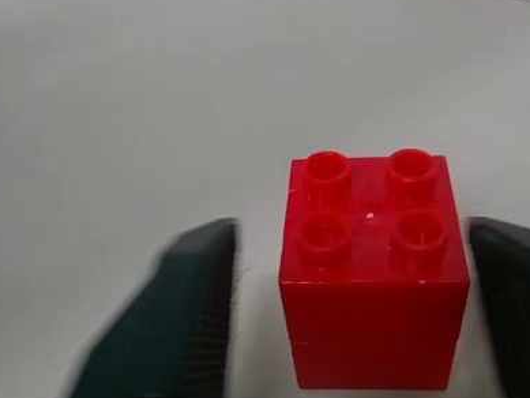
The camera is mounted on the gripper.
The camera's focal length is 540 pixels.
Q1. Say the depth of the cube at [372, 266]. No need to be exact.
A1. 4 inches

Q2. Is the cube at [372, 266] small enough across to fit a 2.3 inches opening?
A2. yes

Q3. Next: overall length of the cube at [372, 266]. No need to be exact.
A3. 2 inches

